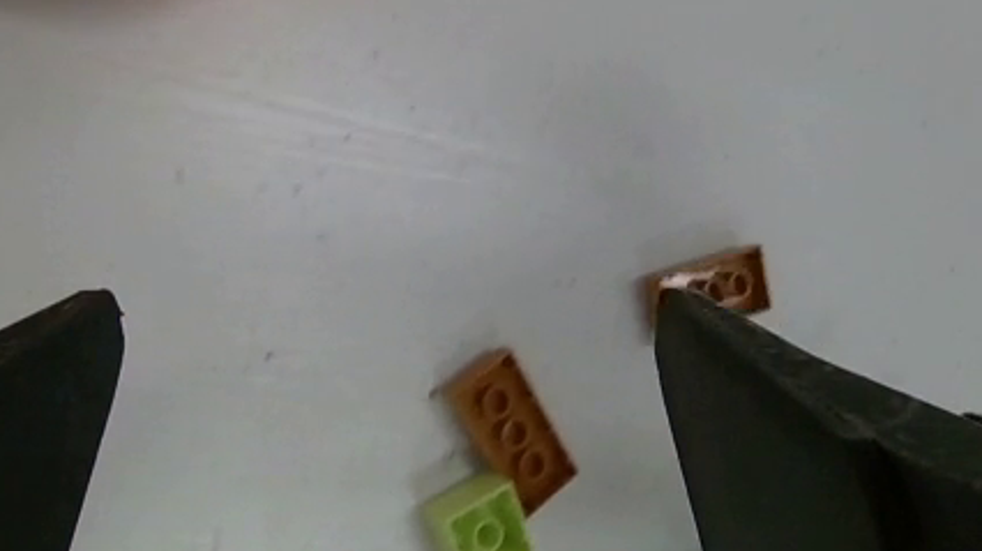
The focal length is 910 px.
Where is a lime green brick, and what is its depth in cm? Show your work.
Pixel: (480, 526)
Edges: (439, 550), (522, 509)
Apparent size = sqrt((522 - 439)^2 + (550 - 509)^2) = 93 px
Physical size: about 3.6 cm
Distance from the camera = focal length * physical size / apparent size = 910 * 3.6 / 93 = 35.2 cm
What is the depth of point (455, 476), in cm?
36.6
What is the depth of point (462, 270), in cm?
37.0
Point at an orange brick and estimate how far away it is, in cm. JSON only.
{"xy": [494, 404], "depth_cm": 36.7}
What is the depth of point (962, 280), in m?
0.504
